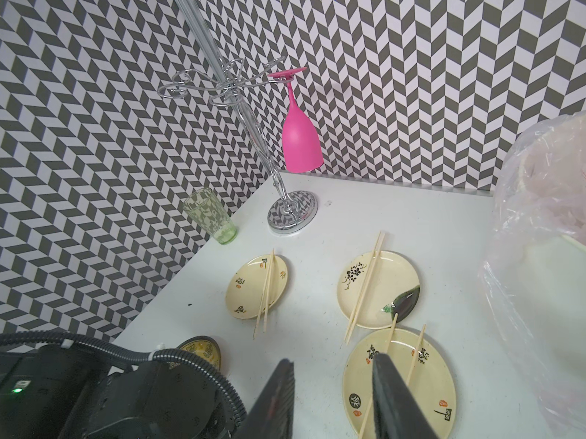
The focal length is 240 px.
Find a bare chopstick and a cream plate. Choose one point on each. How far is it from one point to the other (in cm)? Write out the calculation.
Bare chopstick: pixel (376, 256), depth ≈ 50.3 cm
Cream plate: pixel (432, 387), depth ≈ 33.7 cm
Offset across the image ≈ 15.4 cm
Depth offset = 50.3 - 33.7 = 16.6 cm
Total distance = √(offset across the image² + depth offset²) = √(15.4² + 16.6²) = 22.6 cm
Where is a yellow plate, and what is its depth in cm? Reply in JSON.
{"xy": [396, 278], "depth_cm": 46.7}
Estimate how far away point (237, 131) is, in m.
0.859
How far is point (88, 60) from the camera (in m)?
0.527
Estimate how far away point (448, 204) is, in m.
0.552
